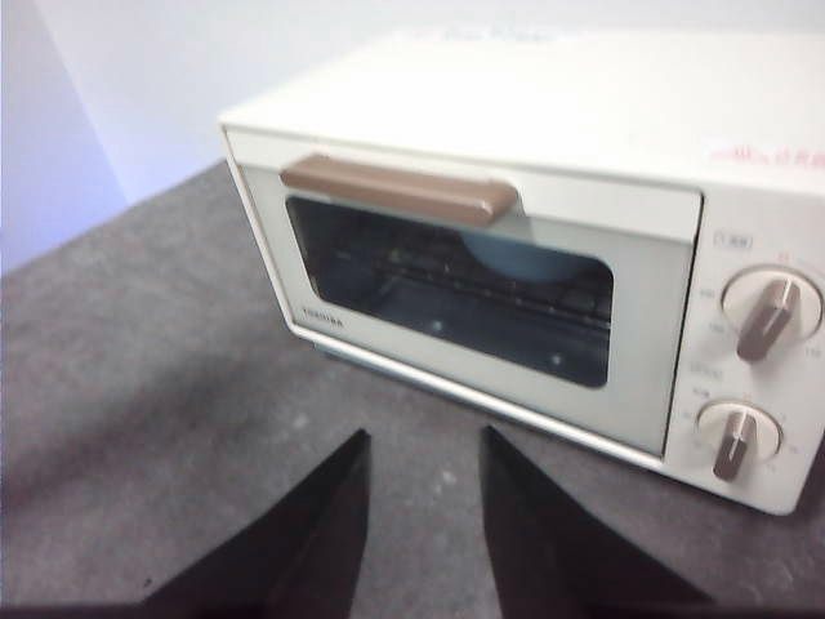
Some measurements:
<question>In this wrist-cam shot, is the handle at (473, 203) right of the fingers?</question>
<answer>yes</answer>
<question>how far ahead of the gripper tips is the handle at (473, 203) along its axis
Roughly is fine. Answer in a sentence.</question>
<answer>For the fingertips to be even with the handle at (473, 203), the arm must advance 16 cm.</answer>
